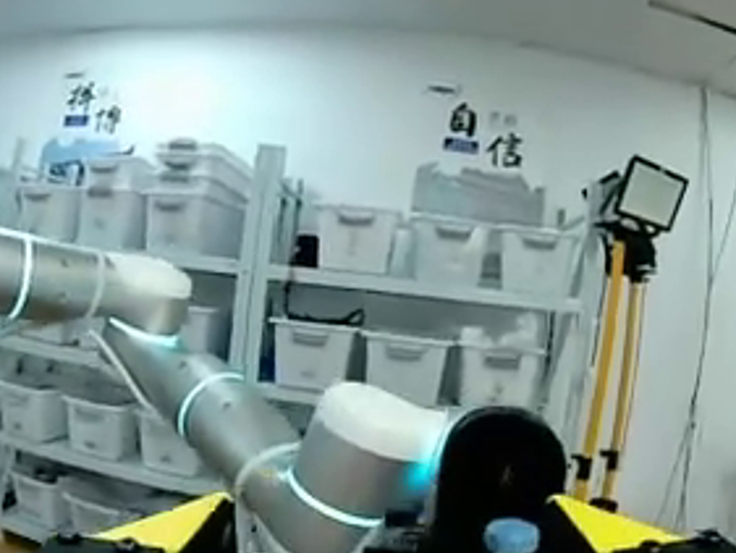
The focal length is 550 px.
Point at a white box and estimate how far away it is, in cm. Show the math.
Location: (315, 349)
Edges: (277, 351), (350, 361)
Span in the image = sqrt((350 - 277)^2 + (361 - 351)^2) = 74 px
True span ≈ 24.8 cm
Depth = focal length * true span / span in the image = 550 * 24.8 / 74 = 184.3 cm
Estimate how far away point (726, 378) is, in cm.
242.1
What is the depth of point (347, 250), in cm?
188.7
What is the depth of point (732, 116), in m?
2.449
